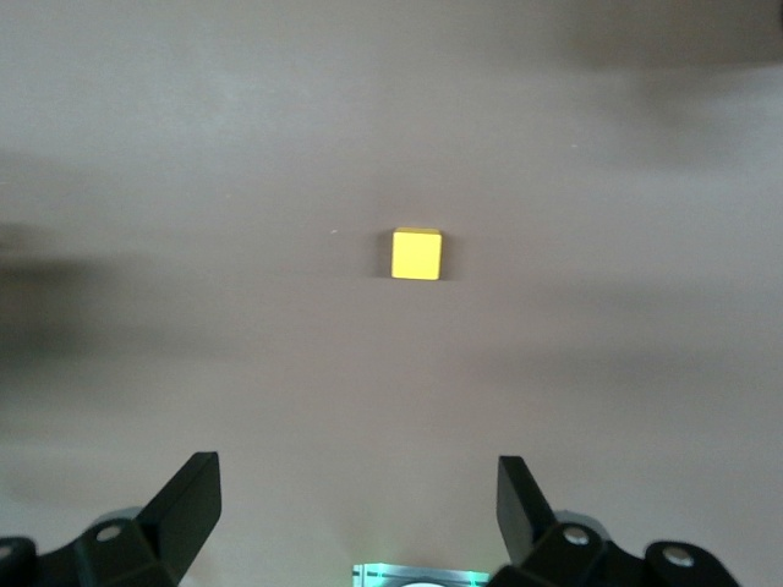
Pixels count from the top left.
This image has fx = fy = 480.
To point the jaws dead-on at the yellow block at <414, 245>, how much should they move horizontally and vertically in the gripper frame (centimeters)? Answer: It's 3.5 cm right and 7.3 cm up in the gripper's frame.
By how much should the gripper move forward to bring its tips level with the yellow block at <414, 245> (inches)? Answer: Approx. 14.1 in.
